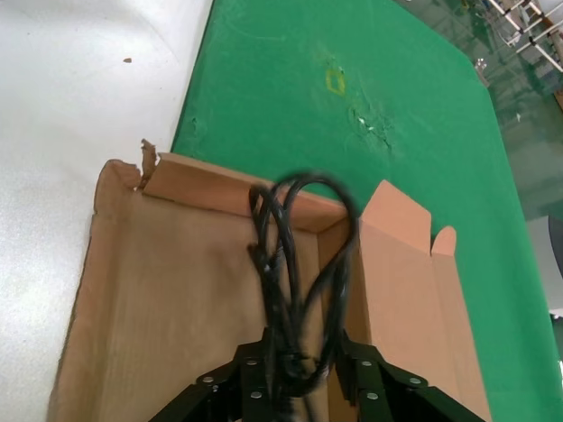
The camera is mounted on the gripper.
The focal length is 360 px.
real distance point (x=69, y=118) to point (x=296, y=141) (centimetres): 21.5
nearer item, point (x=201, y=194) vs point (x=7, y=282): point (x=7, y=282)
real distance point (x=7, y=282) to point (x=529, y=316) (centimetres): 61.2
range to point (x=296, y=141) (centimetres): 38.8
far object point (x=529, y=316) vs point (x=170, y=25): point (x=529, y=316)
closest to lens, point (x=508, y=338) or point (x=69, y=118): point (x=69, y=118)
estimated 3D distance, point (x=508, y=338) to point (x=170, y=25) (centimetres): 56.3
